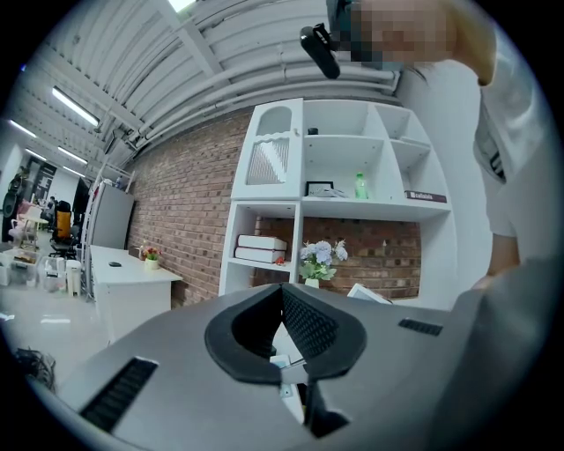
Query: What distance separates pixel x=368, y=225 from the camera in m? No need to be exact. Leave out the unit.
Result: 0.68
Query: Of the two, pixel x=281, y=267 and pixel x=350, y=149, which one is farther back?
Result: pixel x=350, y=149
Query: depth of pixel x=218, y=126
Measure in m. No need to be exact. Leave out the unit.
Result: 1.24
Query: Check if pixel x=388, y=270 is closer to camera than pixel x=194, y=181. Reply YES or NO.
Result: YES.
